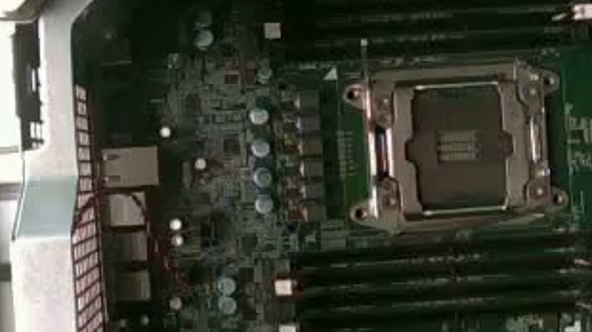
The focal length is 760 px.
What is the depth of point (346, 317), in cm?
35.2
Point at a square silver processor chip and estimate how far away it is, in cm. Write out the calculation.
Pixel: (455, 130)
Edge pixels: (369, 152), (544, 141)
Size in pixels = √((544 − 369)² + (152 − 141)²) = 175 px
Physical size ≈ 8.2 cm
Distance from the camera = focal length × physical size ÷ size in pixels = 760 × 8.2 ÷ 175 = 35.6 cm
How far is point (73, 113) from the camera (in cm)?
22.0
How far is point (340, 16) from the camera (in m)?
0.355
